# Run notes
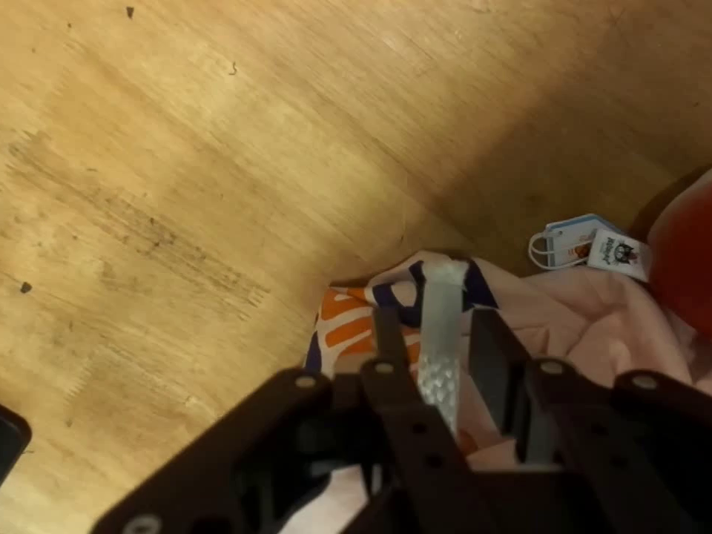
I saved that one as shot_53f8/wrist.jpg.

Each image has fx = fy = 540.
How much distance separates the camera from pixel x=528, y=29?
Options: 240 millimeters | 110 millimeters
240 millimeters
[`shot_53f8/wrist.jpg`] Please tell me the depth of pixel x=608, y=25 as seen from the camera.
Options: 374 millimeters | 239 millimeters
239 millimeters
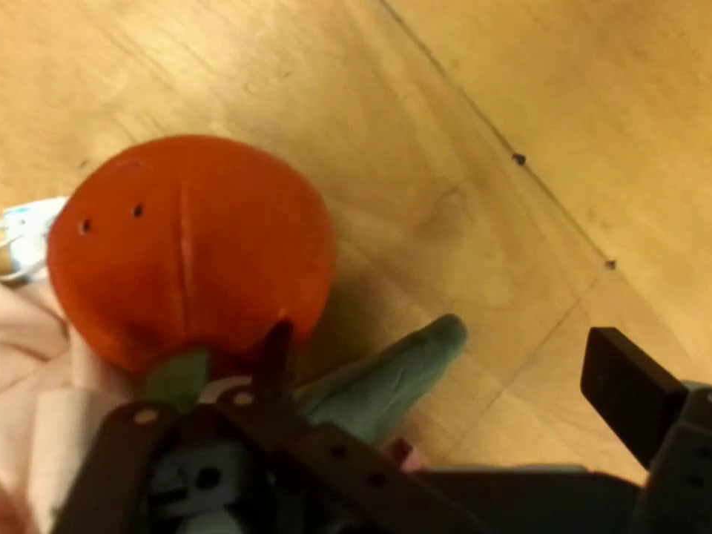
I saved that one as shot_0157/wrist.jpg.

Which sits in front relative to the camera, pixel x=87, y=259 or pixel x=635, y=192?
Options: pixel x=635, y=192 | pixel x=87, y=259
pixel x=87, y=259
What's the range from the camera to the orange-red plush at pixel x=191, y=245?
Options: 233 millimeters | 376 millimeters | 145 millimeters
145 millimeters
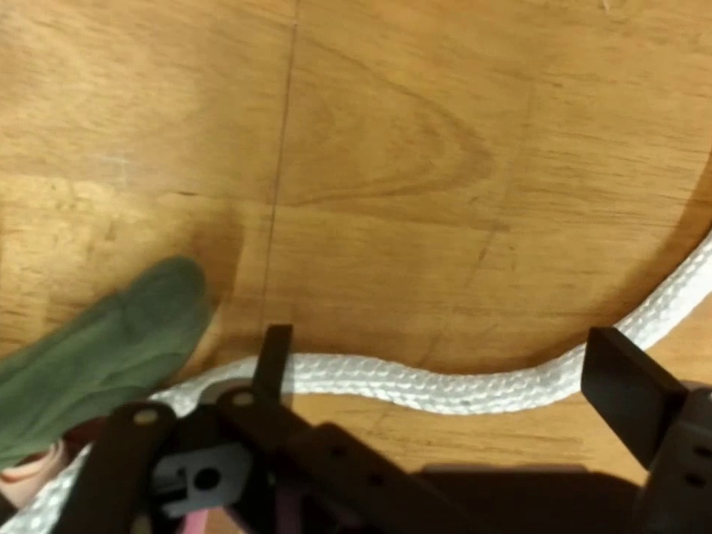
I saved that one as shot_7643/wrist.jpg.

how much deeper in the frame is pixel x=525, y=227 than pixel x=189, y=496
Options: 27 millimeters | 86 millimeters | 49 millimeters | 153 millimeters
86 millimeters
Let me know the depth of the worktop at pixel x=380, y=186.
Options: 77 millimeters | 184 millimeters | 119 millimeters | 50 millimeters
184 millimeters
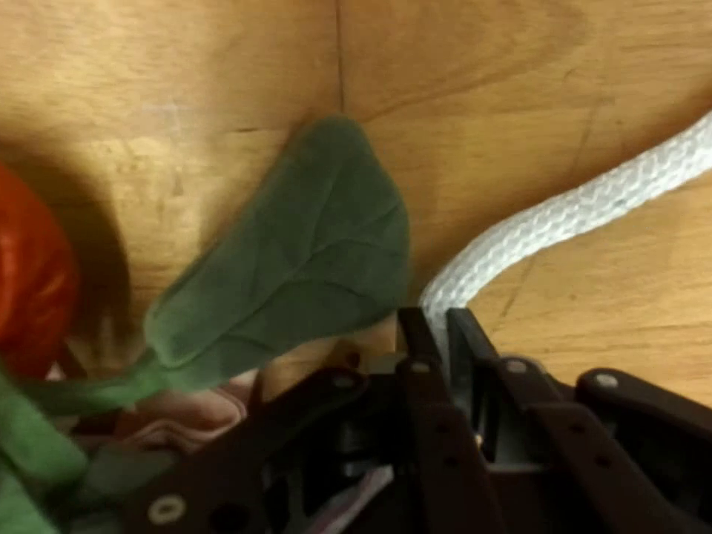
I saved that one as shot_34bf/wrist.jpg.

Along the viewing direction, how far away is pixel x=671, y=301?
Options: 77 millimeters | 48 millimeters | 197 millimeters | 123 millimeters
197 millimeters
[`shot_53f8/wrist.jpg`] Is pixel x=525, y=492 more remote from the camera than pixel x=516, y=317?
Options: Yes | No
No
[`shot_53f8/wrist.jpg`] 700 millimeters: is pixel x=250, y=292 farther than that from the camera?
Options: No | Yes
No
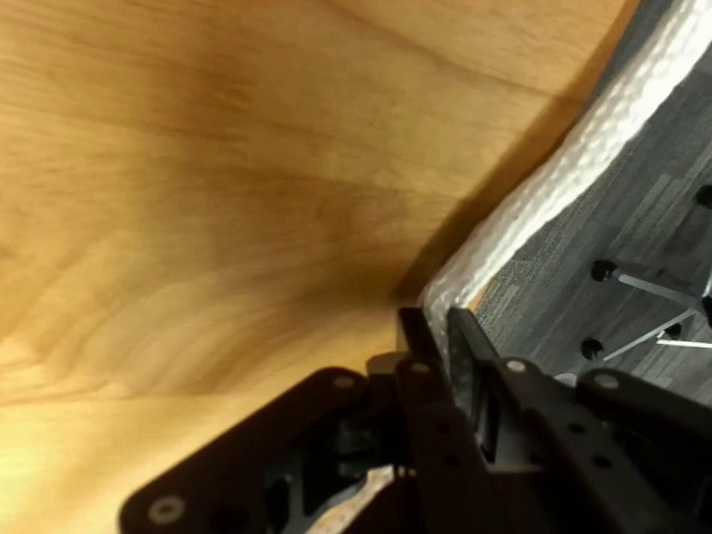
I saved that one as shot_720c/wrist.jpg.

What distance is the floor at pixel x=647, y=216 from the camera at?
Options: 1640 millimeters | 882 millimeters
1640 millimeters
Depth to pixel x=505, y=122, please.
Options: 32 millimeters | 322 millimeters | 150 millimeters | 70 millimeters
150 millimeters
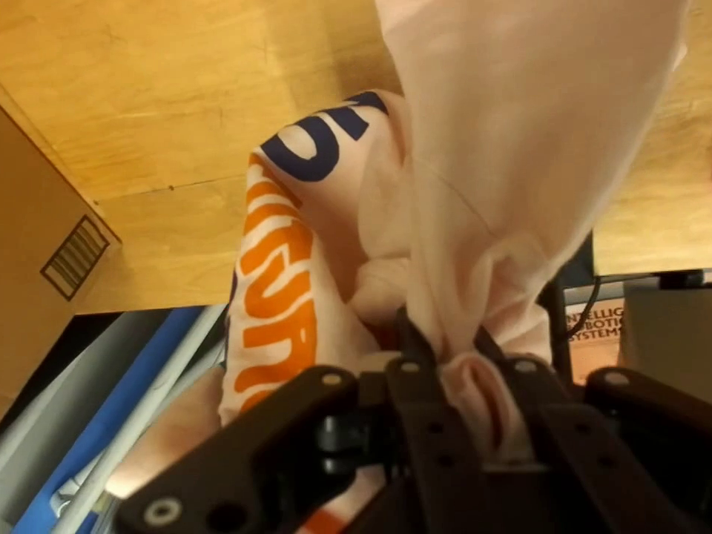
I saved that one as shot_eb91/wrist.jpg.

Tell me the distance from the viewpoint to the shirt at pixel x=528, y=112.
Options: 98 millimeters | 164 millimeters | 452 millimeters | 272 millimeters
164 millimeters
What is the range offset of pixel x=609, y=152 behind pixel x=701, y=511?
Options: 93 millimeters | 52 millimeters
52 millimeters
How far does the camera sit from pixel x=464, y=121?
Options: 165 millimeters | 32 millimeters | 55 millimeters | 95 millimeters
165 millimeters
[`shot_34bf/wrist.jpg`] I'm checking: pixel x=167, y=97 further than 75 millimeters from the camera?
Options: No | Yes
Yes
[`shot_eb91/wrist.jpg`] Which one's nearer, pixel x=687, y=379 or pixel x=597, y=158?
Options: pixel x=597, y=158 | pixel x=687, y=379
pixel x=597, y=158
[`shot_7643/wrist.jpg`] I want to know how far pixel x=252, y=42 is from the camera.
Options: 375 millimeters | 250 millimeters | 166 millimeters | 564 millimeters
166 millimeters
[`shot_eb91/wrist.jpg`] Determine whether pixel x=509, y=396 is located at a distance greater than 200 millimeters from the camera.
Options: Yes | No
No
